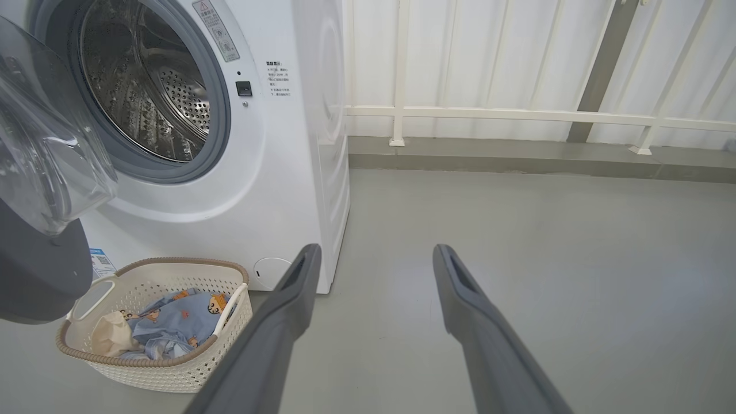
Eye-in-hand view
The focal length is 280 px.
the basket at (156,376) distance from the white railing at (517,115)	1398 millimeters
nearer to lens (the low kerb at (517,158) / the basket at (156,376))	The basket
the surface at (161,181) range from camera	529 millimeters
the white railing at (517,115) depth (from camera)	1201 millimeters
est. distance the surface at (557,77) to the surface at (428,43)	575 millimeters
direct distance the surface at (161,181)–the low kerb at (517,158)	1244 millimeters
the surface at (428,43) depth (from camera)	1148 millimeters
